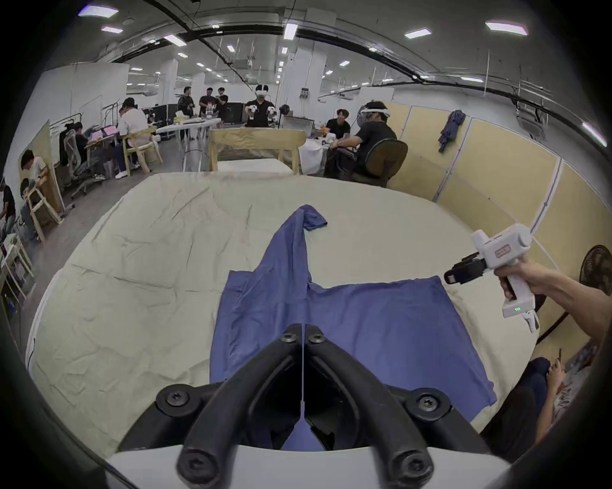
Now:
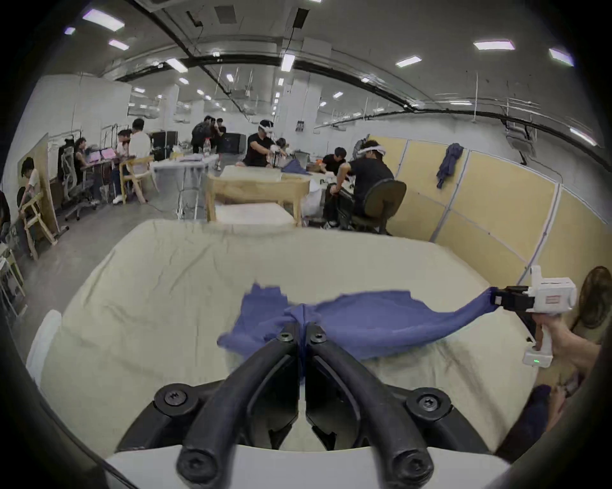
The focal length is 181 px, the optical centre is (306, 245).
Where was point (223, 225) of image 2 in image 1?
[224, 173]
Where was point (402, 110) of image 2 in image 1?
[410, 81]
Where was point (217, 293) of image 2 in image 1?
[214, 218]
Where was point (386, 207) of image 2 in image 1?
[388, 166]
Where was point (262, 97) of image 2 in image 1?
[265, 66]
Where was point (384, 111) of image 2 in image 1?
[392, 81]
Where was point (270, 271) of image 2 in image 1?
[265, 202]
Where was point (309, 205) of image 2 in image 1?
[310, 164]
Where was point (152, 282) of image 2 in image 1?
[156, 215]
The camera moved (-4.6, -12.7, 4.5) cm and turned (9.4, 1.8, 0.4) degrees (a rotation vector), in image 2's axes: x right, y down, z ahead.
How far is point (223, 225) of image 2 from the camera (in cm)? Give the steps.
Same point in image 1: (224, 173)
Lens distortion: too large to triangulate
Estimated depth ≈ 77.4 cm
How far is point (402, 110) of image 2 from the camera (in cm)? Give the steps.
Same point in image 1: (410, 81)
Lens distortion: too large to triangulate
Estimated depth ≈ 553.4 cm
